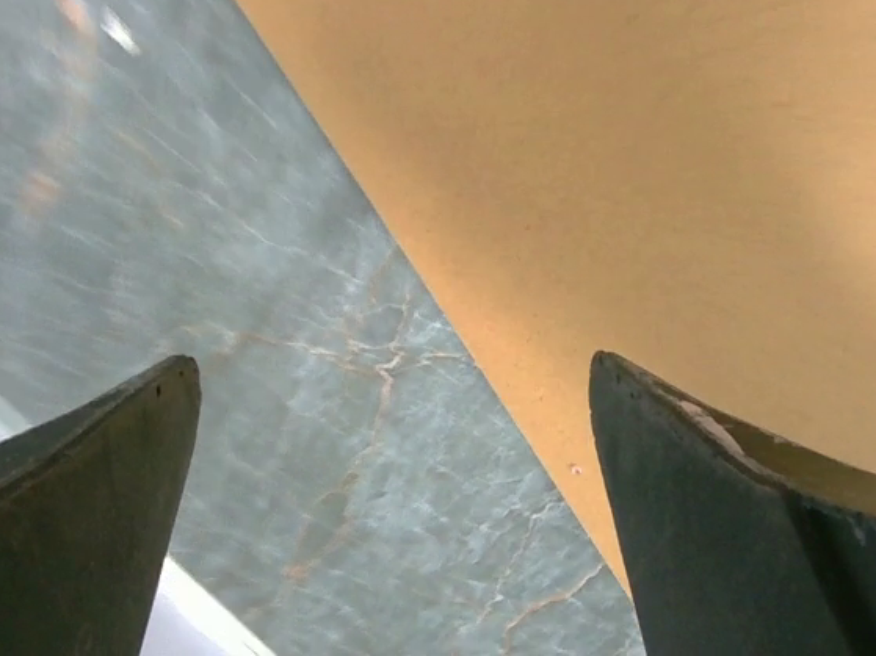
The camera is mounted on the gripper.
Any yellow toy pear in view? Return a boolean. false
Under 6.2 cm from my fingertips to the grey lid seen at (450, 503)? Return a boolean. I don't see any grey lid in this image.
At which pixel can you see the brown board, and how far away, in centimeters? (696, 108), 21 cm
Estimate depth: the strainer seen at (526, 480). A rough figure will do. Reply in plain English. The camera can't see the strainer from here.
